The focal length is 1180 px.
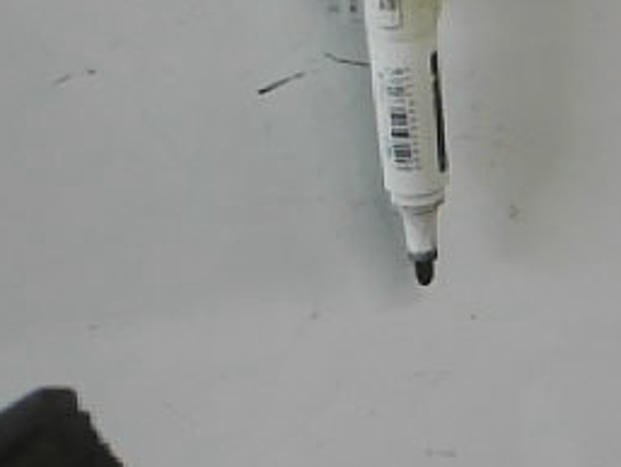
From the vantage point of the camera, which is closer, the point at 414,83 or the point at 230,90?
the point at 414,83

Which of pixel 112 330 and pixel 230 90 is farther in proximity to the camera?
pixel 112 330

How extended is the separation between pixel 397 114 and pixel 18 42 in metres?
0.09

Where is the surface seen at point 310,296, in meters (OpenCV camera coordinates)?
(0.000, 0.016, 0.298)

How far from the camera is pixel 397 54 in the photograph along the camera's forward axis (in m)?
0.25

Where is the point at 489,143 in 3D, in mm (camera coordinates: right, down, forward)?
(43, -22, 283)

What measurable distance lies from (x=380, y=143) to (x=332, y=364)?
0.07 metres

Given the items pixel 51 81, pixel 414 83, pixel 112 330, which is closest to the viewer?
pixel 414 83

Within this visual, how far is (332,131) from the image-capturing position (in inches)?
11.11

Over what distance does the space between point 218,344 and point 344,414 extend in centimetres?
3.8

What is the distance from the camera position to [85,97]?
0.28 metres

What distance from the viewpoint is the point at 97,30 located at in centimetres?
27.3

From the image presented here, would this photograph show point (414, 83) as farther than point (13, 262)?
No

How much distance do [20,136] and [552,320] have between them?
0.445ft

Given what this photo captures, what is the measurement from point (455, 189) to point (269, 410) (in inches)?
2.96

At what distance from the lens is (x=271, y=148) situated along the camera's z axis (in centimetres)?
28.4

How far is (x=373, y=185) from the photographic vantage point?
0.29 m

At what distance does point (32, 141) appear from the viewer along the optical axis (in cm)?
28.3

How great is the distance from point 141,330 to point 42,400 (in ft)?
0.63

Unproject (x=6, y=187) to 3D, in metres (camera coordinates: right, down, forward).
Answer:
(-0.069, -0.011, 0.287)

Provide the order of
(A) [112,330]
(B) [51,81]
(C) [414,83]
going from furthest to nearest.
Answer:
(A) [112,330] → (B) [51,81] → (C) [414,83]

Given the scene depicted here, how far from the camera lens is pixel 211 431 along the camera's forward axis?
31.3cm

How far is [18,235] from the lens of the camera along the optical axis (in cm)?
29.2
